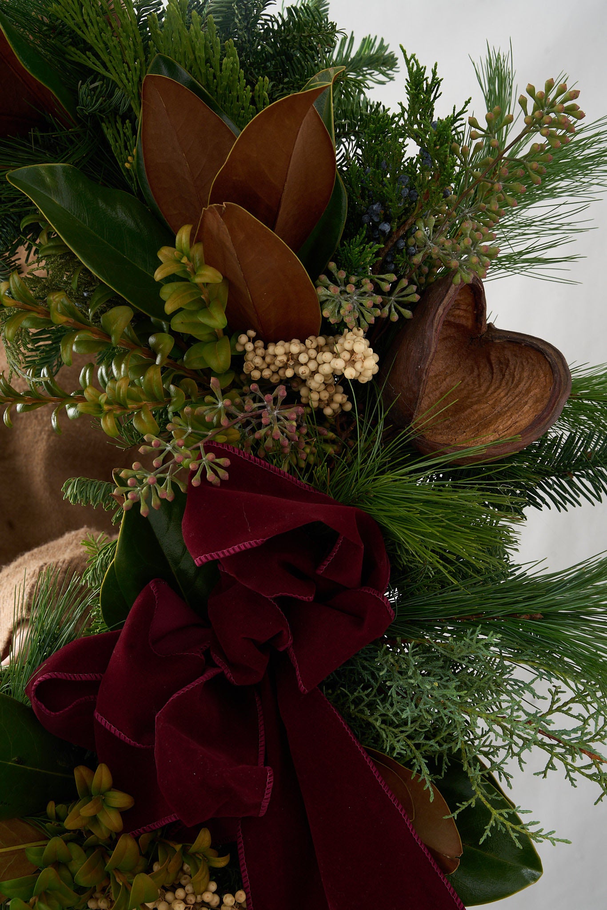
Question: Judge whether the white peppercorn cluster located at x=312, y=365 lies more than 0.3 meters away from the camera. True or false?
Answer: True

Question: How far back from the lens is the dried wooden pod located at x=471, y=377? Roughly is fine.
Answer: Its depth is about 0.53 meters.

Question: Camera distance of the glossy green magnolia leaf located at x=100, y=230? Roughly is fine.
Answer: I'd estimate 0.48 meters.

